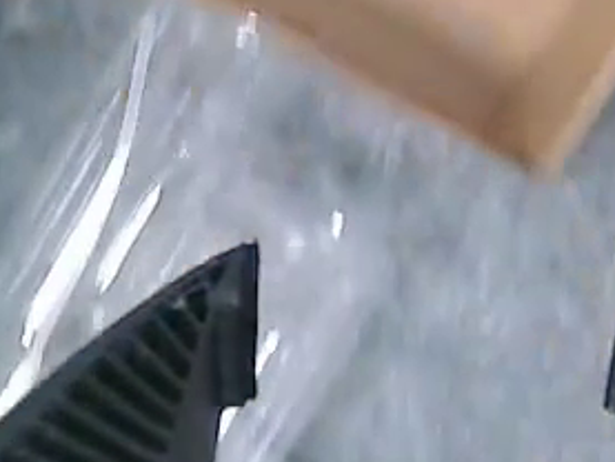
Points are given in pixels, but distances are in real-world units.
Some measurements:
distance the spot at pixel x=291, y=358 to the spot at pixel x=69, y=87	3 in.
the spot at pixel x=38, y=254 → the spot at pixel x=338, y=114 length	3 in.
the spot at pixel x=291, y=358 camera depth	10 in.
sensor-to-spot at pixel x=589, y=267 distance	10 in.
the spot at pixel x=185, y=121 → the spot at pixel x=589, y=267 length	4 in.
